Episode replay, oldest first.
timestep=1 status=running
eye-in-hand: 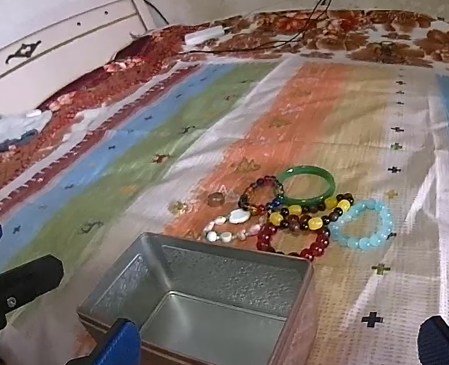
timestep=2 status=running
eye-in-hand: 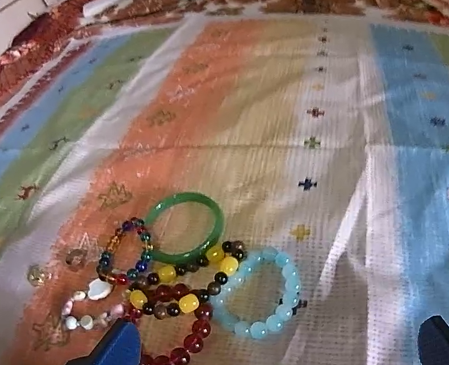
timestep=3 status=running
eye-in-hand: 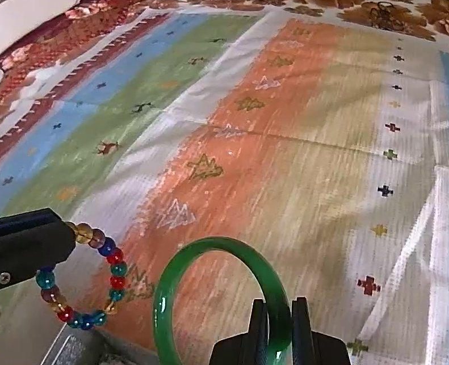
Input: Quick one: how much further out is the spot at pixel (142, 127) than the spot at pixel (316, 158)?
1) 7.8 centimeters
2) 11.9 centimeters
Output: 1) 7.8 centimeters
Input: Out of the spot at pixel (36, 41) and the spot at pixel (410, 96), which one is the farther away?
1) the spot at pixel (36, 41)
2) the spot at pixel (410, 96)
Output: 1) the spot at pixel (36, 41)
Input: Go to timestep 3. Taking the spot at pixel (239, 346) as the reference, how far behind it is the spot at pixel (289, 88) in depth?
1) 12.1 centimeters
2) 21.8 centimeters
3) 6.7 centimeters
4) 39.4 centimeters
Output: 4) 39.4 centimeters
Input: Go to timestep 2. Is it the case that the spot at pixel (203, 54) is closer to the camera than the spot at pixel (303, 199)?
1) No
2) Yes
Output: 1) No
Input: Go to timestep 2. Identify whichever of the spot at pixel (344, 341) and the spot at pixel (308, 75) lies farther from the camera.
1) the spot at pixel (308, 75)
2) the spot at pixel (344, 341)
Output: 1) the spot at pixel (308, 75)
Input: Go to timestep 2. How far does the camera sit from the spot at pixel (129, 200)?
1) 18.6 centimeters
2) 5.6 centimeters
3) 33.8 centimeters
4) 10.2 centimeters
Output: 3) 33.8 centimeters
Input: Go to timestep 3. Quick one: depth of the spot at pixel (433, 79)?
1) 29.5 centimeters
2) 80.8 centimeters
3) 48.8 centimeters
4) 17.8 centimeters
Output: 3) 48.8 centimeters
